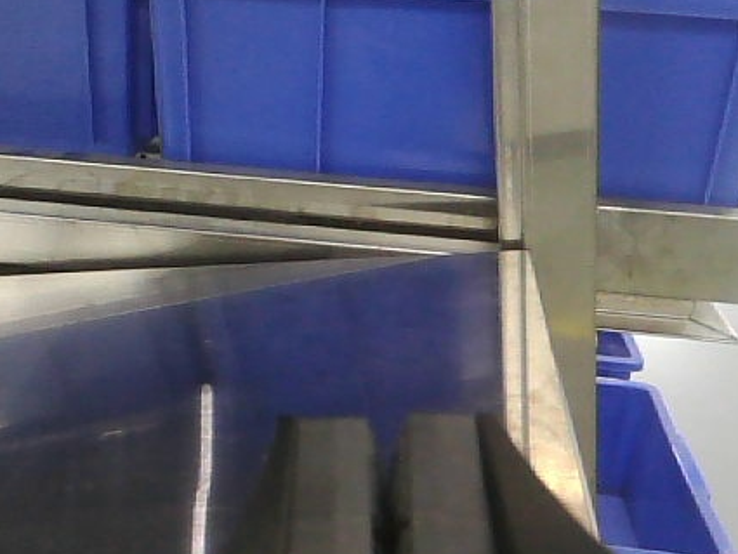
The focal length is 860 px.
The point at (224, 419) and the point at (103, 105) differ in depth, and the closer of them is the point at (224, 419).
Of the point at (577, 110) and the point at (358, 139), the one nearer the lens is the point at (577, 110).
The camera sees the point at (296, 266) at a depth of 578 mm.
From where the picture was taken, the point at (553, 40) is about 509 mm away.
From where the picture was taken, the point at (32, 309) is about 546 mm away.
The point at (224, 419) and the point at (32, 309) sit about 202 mm from each other.
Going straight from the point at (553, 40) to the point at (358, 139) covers 169 mm.
